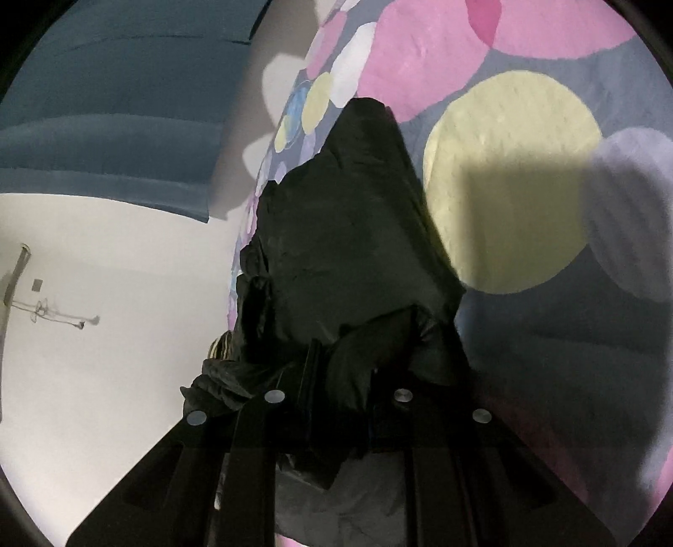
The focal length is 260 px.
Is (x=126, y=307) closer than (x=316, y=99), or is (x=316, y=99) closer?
(x=316, y=99)

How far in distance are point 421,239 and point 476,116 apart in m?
0.064

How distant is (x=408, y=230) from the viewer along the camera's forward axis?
10.6cm

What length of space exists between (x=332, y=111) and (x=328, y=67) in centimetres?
9.6

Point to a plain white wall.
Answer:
[105, 378]

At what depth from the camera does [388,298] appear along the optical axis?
0.114m

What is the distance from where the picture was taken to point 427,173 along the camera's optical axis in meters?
0.116

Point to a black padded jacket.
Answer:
[349, 236]

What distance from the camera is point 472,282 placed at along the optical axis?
0.292 ft

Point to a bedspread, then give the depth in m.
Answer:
[525,294], 0.068 m

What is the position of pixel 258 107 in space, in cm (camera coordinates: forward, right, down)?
(57.6, -22.5, -49.1)

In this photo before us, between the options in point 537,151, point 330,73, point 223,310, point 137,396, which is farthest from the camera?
point 223,310

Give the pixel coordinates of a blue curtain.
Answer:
[105, 126]

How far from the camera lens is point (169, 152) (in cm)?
54.1

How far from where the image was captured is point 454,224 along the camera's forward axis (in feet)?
0.328

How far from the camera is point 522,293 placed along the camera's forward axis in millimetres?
69

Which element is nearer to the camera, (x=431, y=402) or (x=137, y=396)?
(x=431, y=402)

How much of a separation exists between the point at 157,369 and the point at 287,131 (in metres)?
1.173

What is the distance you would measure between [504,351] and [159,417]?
1.363 m

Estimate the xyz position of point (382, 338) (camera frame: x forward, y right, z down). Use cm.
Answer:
(10.0, 1.7, 2.1)

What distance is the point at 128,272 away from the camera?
991 mm
